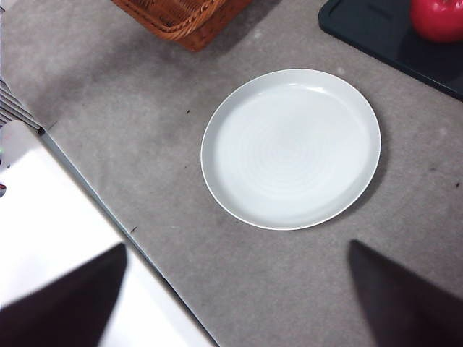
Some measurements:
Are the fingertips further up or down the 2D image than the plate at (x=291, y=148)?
The fingertips are further down in the 2D image.
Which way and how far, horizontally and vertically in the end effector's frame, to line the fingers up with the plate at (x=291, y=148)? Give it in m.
Move 0.058 metres to the right and 0.031 metres down.
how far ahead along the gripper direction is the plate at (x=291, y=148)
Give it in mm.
The plate at (x=291, y=148): 232 millimetres.
